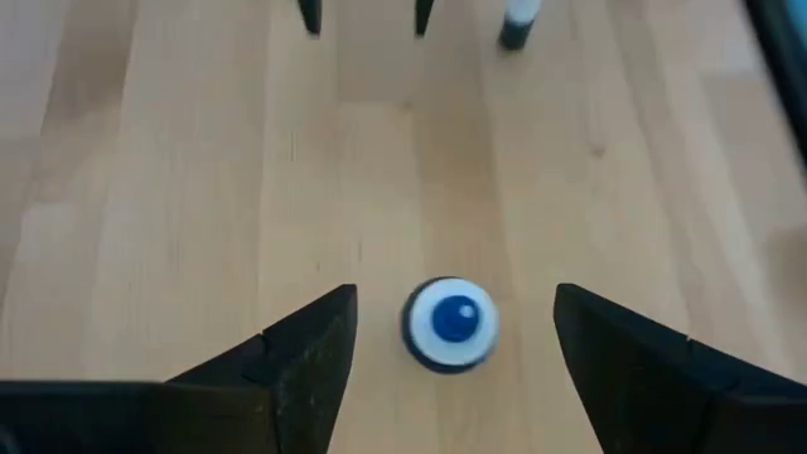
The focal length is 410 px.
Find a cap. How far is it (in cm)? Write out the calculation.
Position in the image: (450, 324)
Endpoints: (439, 335), (473, 301)
Span in pixels = √((473 − 439)² + (335 − 301)²) = 48 px
Physical span ≈ 1.5 cm
Depth = focal length × physical span ÷ span in pixels = 410 × 1.5 ÷ 48 = 12.8 cm
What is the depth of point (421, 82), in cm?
26.9
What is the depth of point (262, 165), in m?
0.251
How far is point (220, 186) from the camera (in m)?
0.247
